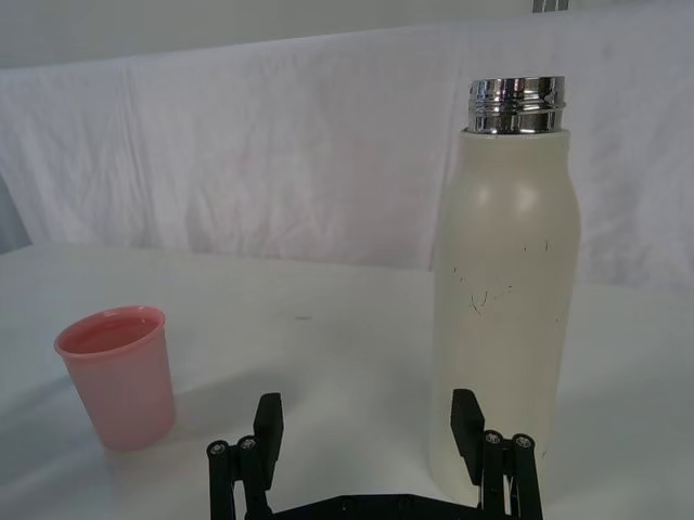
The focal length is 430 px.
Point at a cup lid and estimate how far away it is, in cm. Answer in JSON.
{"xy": [518, 106], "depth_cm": 18.5}
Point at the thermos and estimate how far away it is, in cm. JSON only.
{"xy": [502, 283], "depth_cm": 19.7}
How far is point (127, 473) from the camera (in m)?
0.273
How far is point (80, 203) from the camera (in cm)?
82.7
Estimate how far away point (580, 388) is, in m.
0.330
